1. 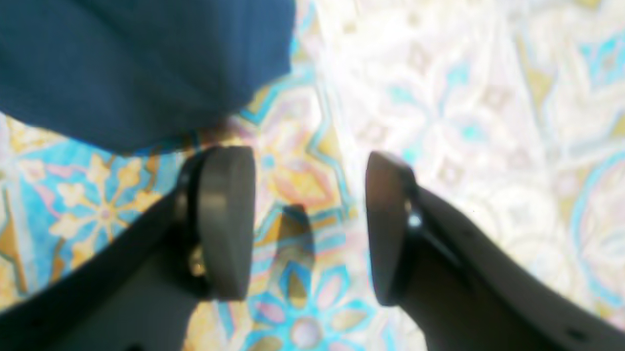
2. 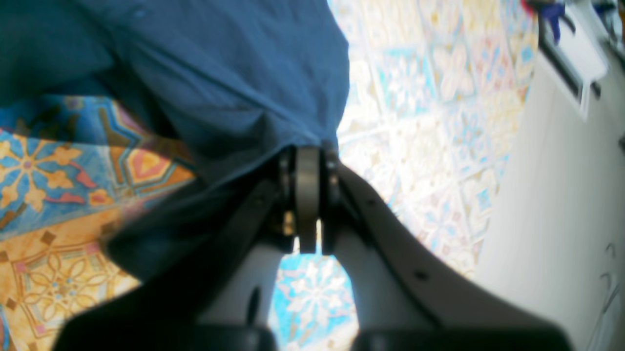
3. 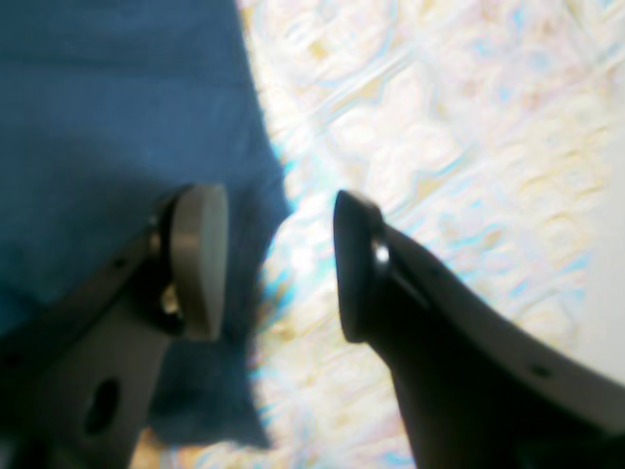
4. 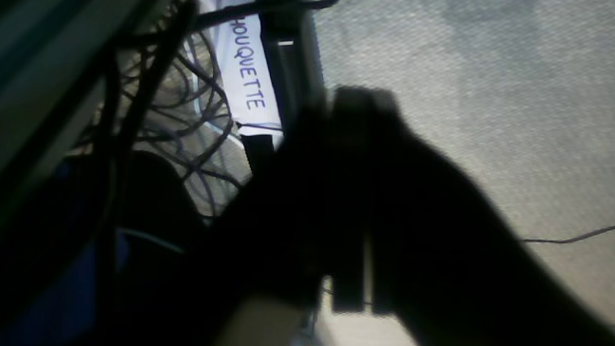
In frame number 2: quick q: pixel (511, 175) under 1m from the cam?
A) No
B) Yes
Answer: B
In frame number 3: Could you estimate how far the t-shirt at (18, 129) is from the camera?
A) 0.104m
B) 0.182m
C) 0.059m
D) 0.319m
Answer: B
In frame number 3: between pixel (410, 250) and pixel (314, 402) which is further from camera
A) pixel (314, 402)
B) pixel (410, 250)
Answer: A
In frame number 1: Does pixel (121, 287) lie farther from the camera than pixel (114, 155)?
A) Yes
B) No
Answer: B
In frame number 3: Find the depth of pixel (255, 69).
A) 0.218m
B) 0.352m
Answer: A
